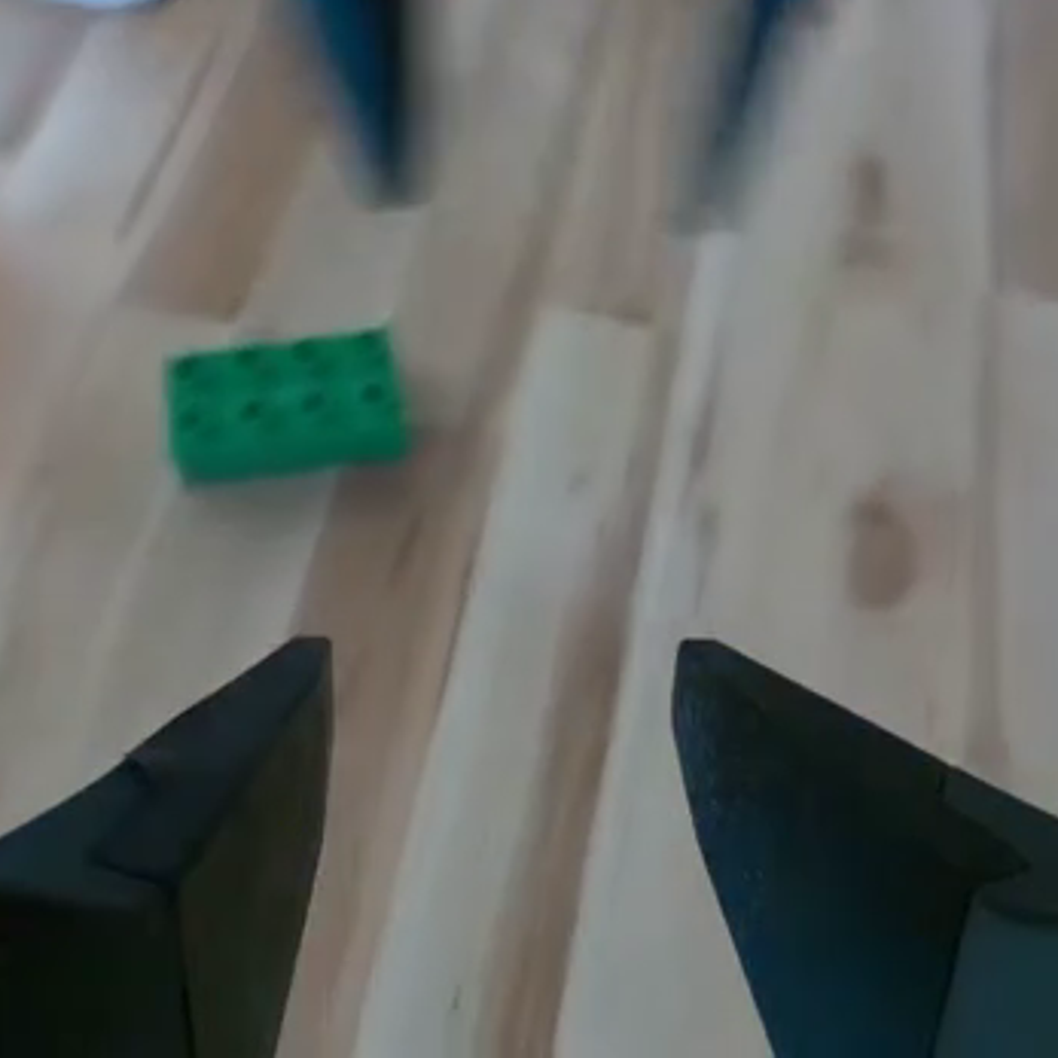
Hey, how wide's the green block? I'd estimate 4 cm.
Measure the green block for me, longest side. 6 cm end to end.
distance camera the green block About 27 cm.
